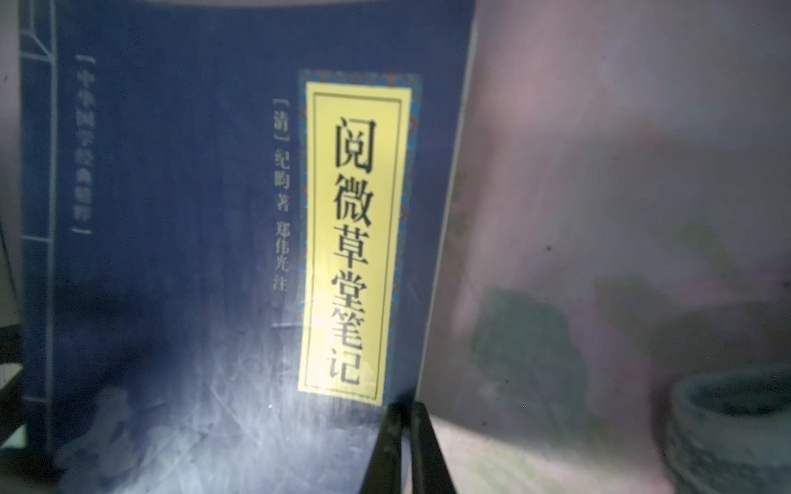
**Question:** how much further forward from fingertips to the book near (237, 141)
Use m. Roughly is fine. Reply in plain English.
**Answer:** The book near (237, 141) is 0.02 m ahead.

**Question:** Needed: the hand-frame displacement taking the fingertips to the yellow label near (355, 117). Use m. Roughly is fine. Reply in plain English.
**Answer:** 0.02 m to the left, 0.08 m up and 0.02 m forward from the fingertips.

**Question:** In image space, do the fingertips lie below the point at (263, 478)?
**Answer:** No.

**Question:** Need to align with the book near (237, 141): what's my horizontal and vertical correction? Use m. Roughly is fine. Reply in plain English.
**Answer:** Go 0.05 m to the left and 0.08 m up.

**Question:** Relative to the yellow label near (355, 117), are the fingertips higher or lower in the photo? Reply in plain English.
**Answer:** In the photo, the fingertips appear lower than the yellow label near (355, 117).

